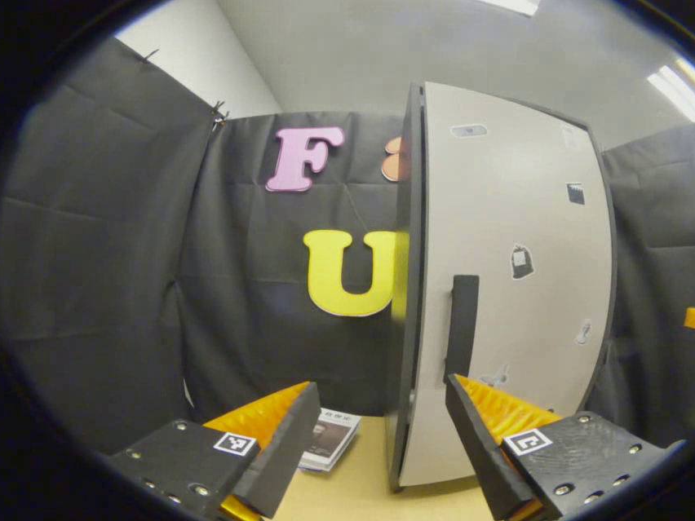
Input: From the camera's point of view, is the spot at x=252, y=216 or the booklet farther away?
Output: spot at x=252, y=216
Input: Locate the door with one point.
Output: x=513, y=286
